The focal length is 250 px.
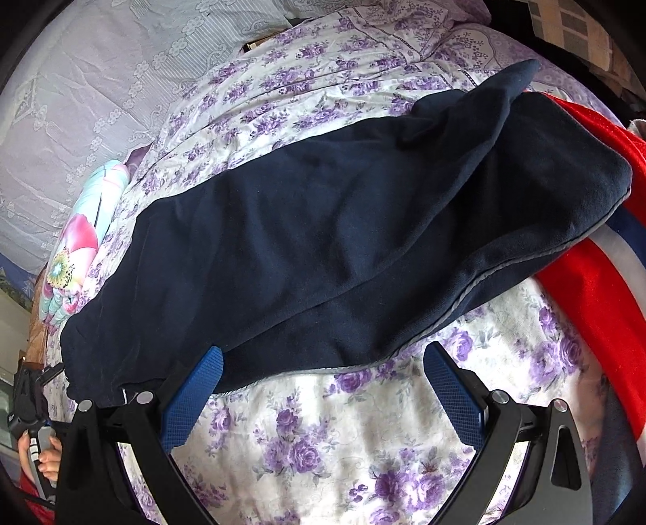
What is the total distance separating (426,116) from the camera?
18.9 centimetres

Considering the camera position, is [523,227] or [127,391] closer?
[523,227]

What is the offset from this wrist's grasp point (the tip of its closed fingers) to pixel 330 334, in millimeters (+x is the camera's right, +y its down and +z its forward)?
(2, -3, 9)

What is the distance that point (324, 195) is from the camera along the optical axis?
0.179 metres

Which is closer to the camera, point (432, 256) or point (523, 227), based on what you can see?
point (523, 227)

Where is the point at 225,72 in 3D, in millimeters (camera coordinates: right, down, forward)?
(-200, -410, 347)

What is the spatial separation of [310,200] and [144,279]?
18.2 centimetres

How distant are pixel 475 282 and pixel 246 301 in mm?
141

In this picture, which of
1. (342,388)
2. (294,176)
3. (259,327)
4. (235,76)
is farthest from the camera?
(235,76)

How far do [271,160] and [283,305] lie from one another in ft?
0.469

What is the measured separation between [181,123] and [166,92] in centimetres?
13.7

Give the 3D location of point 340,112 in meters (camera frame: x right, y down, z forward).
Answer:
(0.020, -0.209, 0.270)

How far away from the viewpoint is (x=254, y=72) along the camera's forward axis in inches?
13.31

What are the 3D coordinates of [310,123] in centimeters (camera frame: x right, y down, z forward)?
(-1.9, -19.8, 28.2)

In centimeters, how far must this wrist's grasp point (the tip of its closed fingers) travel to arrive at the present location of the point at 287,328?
2.9

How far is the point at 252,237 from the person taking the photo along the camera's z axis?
0.187 metres

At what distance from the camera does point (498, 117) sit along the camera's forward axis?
3.93 inches

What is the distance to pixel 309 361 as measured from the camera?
13.6 cm

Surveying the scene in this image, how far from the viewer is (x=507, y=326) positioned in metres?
0.105

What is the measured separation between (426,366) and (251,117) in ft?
1.390

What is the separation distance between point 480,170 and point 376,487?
0.628ft

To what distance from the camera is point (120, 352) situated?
0.200 m

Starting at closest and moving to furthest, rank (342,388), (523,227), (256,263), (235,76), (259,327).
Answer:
(523,227)
(342,388)
(259,327)
(256,263)
(235,76)

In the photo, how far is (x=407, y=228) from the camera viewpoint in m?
0.142

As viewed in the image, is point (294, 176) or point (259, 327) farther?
point (294, 176)

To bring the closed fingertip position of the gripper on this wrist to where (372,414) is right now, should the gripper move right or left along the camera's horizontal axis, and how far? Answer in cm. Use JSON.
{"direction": "right", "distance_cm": 2.4}

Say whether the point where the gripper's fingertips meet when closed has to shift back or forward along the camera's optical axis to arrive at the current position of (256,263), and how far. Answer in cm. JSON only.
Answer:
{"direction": "forward", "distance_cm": 4.7}
